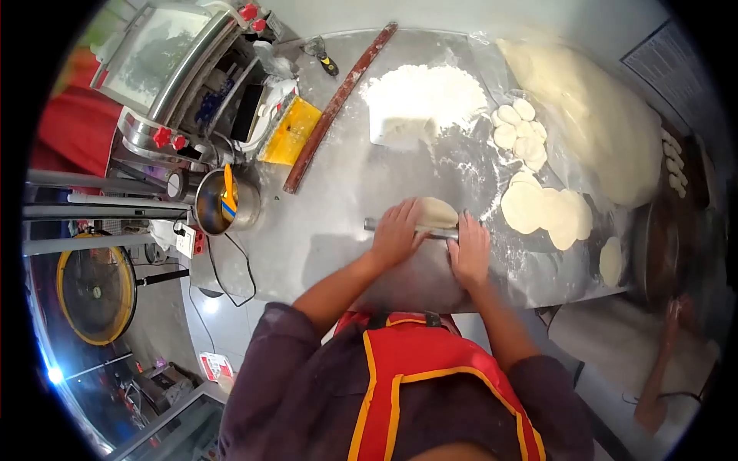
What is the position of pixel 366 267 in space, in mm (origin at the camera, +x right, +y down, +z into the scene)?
(-32, 62, 426)

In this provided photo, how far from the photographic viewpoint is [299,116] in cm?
50.1

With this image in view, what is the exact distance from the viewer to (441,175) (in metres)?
0.508

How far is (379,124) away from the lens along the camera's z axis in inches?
19.79

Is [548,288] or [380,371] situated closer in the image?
[380,371]

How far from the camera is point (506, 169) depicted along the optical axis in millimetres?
505

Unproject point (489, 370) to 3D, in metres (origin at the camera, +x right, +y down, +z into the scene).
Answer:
(0.117, 0.151, 0.210)

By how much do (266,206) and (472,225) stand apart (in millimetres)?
488

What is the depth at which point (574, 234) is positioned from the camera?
0.479 meters

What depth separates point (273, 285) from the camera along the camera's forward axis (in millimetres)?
540

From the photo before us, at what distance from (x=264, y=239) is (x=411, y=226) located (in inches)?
14.37

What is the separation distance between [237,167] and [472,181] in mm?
585

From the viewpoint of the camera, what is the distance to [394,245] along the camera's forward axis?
448mm

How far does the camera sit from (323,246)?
516mm

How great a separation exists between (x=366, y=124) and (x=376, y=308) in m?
0.422

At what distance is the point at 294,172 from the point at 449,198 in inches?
14.12

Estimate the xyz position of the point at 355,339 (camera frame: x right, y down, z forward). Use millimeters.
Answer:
(-38, 143, 294)

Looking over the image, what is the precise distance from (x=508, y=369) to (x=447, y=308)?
0.233 meters

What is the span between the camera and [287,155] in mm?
504

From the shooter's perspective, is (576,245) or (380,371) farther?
(576,245)
